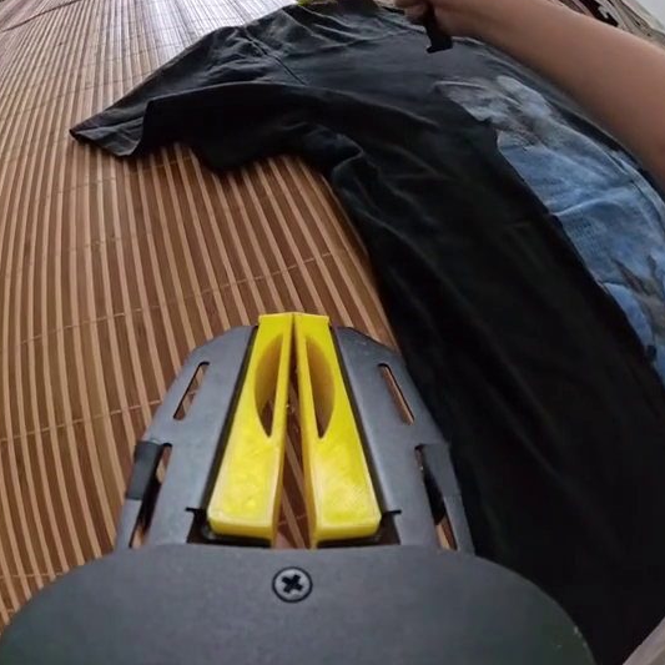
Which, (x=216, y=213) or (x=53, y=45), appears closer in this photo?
(x=216, y=213)

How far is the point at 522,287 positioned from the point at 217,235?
0.250 metres

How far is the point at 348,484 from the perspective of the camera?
71 millimetres

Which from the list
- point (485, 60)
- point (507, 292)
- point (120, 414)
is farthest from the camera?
point (485, 60)

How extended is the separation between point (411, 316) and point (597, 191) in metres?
0.317

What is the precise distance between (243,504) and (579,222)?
0.398m

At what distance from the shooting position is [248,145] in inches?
11.04

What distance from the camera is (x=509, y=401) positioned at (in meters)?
0.234

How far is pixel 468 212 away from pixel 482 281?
0.233ft

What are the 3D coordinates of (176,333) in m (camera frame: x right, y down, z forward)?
(-0.104, 0.001, 0.220)

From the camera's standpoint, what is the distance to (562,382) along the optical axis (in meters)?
0.242

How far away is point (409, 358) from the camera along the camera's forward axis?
0.237m

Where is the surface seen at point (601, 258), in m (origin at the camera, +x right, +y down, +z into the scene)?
(0.276, -0.070, 0.296)

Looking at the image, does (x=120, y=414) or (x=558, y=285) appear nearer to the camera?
(x=120, y=414)

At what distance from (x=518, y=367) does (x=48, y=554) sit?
1.139ft

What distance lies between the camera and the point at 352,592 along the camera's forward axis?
47 mm

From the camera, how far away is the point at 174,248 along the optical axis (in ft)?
0.802

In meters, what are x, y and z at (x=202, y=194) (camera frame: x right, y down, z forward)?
(-0.107, -0.116, 0.267)

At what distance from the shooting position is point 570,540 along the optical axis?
0.198m

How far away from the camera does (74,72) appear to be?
0.324 meters

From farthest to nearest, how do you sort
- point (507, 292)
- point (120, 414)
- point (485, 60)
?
point (485, 60) > point (507, 292) > point (120, 414)

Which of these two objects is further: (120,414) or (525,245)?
(525,245)

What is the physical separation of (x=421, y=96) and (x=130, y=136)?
0.330 meters
